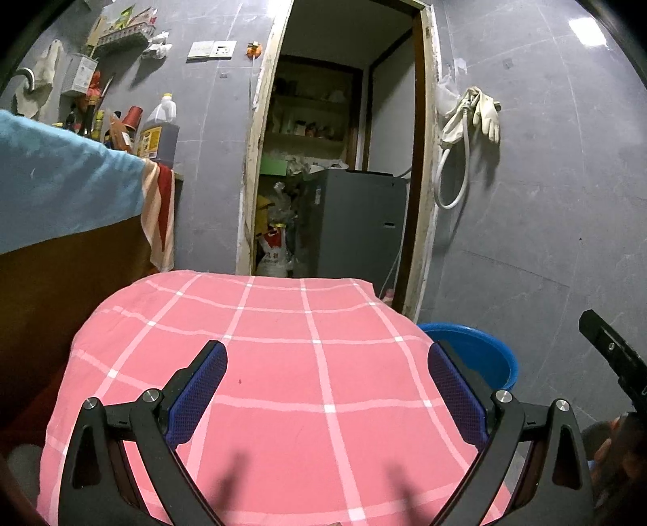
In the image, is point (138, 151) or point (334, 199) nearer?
point (138, 151)

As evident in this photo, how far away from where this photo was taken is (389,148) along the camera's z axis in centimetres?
153.9

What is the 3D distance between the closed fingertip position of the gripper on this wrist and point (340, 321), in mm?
230

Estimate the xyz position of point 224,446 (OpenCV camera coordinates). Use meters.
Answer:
(-0.073, 0.126, 0.138)

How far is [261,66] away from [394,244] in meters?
1.129

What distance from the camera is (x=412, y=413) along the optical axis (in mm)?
197

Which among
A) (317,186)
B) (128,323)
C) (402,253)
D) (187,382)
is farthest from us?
(317,186)

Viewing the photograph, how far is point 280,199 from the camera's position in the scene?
1747 mm

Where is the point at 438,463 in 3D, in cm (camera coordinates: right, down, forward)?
(9.1, 15.3, 14.0)

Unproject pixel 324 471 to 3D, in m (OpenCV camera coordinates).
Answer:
(0.000, 0.137, 0.131)

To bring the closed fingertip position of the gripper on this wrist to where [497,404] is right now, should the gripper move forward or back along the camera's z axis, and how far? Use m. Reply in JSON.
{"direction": "back", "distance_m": 0.070}

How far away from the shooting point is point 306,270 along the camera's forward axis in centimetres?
146.9

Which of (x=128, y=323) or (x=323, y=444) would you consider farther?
(x=128, y=323)

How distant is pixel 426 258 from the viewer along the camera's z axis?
1005mm

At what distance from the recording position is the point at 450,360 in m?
0.091

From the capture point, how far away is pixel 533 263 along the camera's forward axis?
22.98 inches

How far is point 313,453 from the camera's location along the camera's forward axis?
0.146 meters

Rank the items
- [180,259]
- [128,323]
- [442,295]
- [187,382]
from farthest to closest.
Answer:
[442,295]
[180,259]
[128,323]
[187,382]

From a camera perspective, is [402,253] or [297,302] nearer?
[297,302]

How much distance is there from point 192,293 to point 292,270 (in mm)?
1441

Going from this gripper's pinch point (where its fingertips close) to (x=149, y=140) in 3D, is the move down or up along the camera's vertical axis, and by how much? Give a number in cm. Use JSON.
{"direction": "up", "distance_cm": 39.9}

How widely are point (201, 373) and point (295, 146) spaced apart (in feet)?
7.072

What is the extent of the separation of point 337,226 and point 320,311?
904mm

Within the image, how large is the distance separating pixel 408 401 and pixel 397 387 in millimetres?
21

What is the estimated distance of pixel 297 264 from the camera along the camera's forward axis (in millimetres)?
1658

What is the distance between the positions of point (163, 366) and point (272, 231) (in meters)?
1.598

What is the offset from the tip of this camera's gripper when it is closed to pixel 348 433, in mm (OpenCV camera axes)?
(19, 94, 39)
